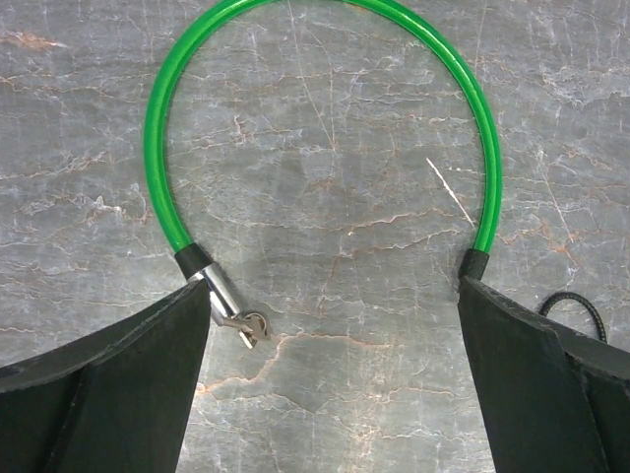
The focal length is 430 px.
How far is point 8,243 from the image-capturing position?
29.6cm

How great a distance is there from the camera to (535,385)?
89mm

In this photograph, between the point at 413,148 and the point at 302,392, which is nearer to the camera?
the point at 302,392

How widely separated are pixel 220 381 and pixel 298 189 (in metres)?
0.15

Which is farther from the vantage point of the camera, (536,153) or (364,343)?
(536,153)

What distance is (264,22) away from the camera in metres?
0.33

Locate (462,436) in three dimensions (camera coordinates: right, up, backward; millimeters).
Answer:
(113, -154, -319)

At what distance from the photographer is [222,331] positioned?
12.07 inches

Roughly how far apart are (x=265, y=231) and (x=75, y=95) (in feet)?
0.53

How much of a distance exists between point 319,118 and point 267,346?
0.17m

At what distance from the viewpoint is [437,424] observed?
1.043 ft

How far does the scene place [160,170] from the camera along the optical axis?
300mm

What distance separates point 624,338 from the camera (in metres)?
0.34

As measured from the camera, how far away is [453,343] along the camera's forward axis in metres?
0.32

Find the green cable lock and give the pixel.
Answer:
(156, 138)

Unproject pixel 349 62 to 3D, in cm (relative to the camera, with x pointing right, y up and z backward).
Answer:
(2.8, 13.6, -33.3)

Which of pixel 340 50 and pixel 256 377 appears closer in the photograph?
pixel 256 377

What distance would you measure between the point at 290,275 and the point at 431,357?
0.12 metres
